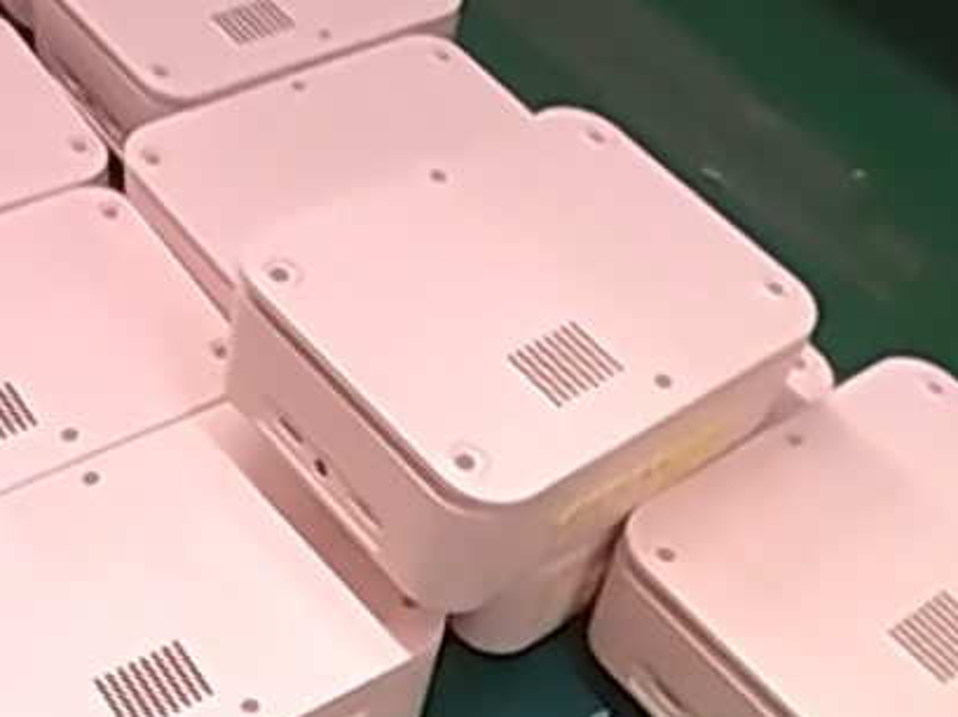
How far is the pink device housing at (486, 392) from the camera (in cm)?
41.4
